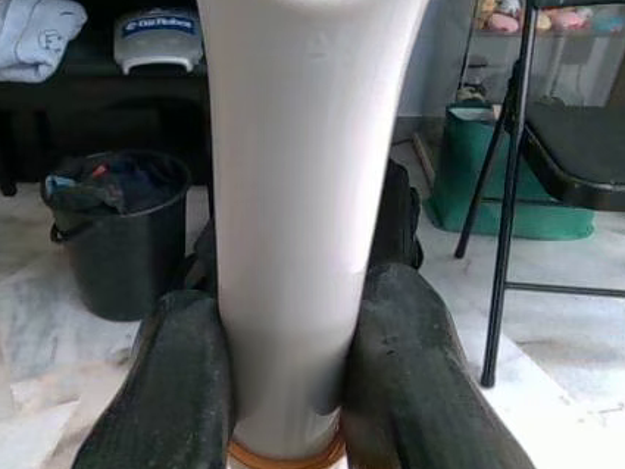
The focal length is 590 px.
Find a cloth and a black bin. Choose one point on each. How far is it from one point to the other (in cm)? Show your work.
Cloth: pixel (33, 24), depth ≈ 108.8 cm
Black bin: pixel (127, 255), depth ≈ 105.7 cm
Offset in the image plane ≈ 46.7 cm
Depth offset = 108.8 - 105.7 = 3.1 cm
Total distance = sqrt(offset in the image plane^2 + depth offset^2) = sqrt(46.7^2 + 3.1^2) = 46.8 cm
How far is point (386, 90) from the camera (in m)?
0.065
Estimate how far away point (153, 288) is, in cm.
112.7
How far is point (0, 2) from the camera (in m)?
1.103
